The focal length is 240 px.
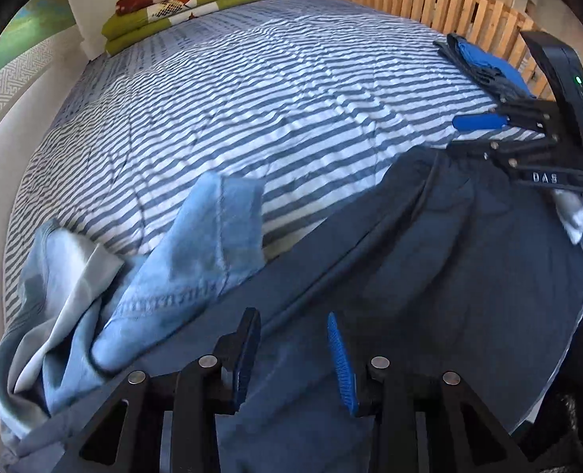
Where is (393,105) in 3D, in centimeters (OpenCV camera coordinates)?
(17.1, -22.4, 34.6)

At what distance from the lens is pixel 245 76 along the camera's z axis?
411 millimetres

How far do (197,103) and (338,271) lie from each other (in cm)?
40.0

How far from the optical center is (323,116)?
0.338m

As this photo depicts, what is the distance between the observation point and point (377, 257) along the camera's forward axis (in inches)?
7.45

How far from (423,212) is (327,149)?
0.155 meters

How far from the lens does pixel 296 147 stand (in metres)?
0.311

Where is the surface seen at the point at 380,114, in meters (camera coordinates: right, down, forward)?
(0.140, -0.197, 0.338)

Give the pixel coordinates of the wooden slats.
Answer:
[429, 8]

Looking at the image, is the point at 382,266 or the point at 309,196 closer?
the point at 382,266

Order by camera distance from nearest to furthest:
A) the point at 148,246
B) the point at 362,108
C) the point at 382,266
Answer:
the point at 382,266 → the point at 148,246 → the point at 362,108

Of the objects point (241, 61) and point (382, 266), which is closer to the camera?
point (382, 266)

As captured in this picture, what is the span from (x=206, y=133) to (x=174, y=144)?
5.1 cm

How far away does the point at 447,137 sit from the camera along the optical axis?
312 millimetres

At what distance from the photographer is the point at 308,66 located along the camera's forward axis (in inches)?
16.28

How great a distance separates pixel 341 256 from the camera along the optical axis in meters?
0.182

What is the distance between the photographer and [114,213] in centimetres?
27.2

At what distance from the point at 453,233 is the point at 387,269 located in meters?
0.084
